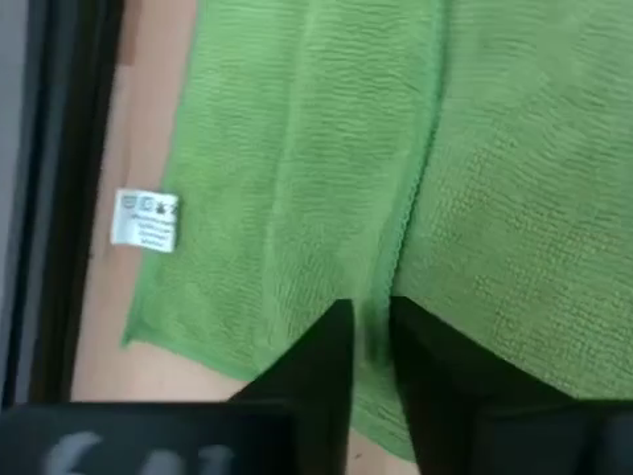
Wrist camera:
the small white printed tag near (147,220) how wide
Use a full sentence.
A gripper closing on the small white printed tag near (147,220) needs an opening of about 21 millimetres.

